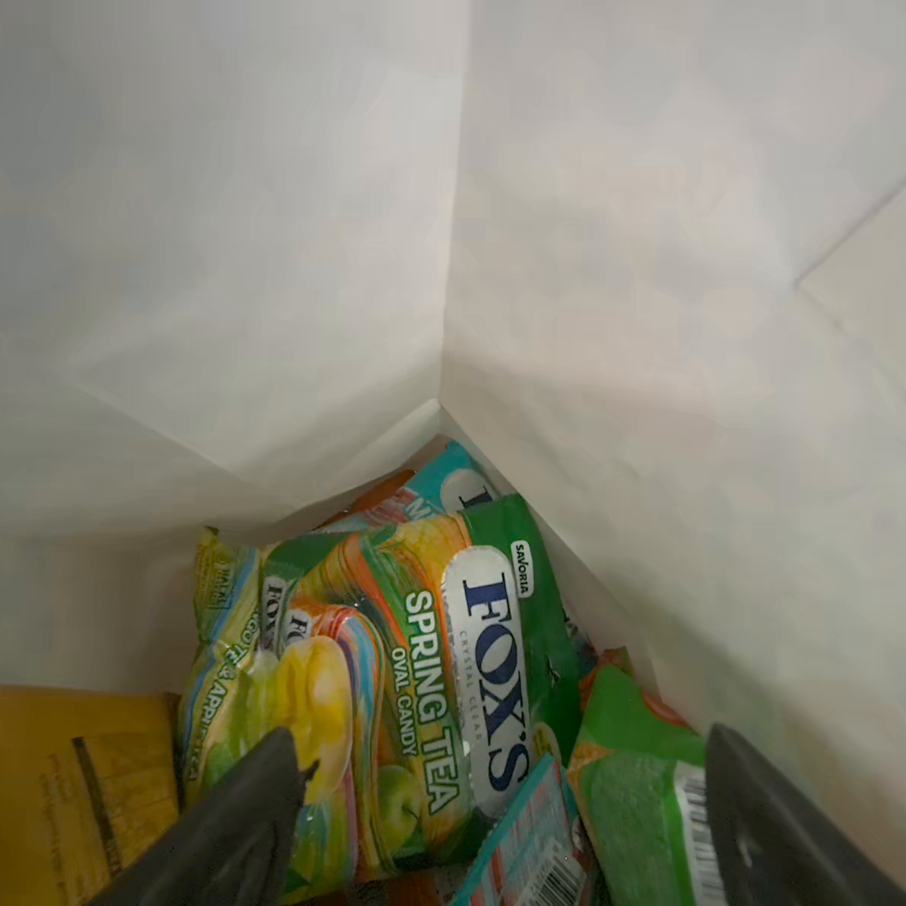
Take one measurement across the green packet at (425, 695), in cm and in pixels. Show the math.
Physical size ≈ 15.7 cm
Edge pixels: (179, 728), (578, 675)
Apparent size = √((578 - 179)² + (728 - 675)²) = 403 px
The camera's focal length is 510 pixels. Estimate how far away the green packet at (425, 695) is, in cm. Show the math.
Depth = focal length · physical size / apparent size = 510 · 15.7 / 403 = 19.9 cm
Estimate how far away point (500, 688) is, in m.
0.21
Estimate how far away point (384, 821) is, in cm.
18.0
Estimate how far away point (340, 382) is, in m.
0.14
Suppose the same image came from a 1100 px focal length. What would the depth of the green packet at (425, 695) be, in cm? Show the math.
Depth = focal length · physical size / apparent size = 1100 · 15.7 / 403 = 42.9 cm
